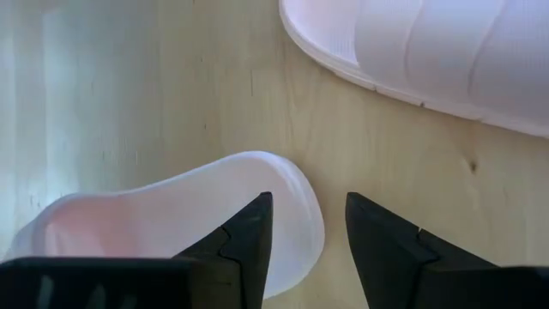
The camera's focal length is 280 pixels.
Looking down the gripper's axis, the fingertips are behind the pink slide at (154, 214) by 0.057 metres.
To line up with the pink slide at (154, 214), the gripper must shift left.
